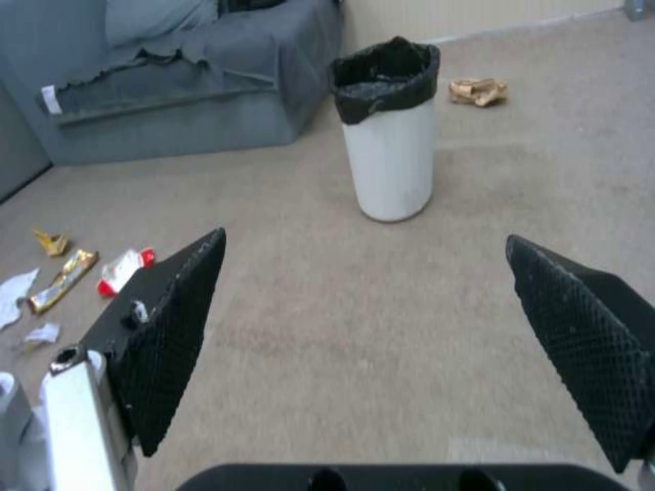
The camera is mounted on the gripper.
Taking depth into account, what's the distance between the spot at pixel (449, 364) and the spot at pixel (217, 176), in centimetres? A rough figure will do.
about 96 centimetres
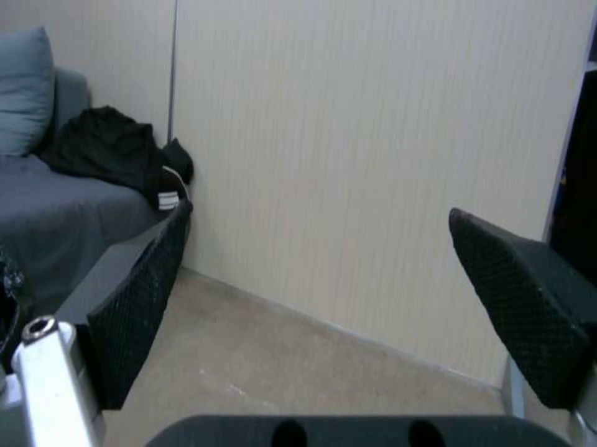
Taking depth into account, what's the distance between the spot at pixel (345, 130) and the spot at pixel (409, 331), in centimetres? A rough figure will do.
about 55 centimetres
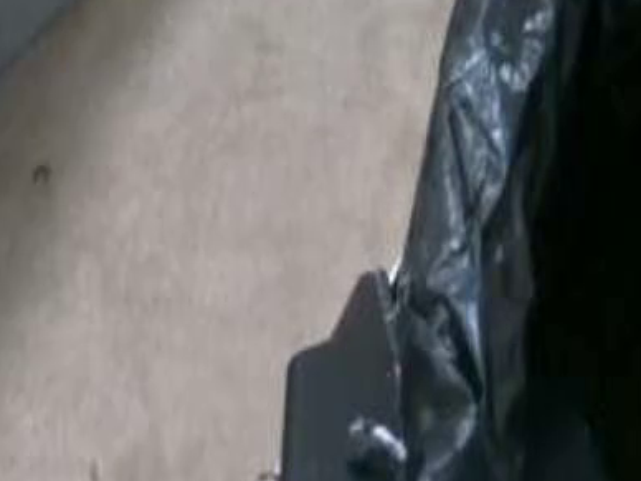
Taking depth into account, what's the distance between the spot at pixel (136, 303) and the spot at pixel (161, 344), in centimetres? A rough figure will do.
about 4 centimetres
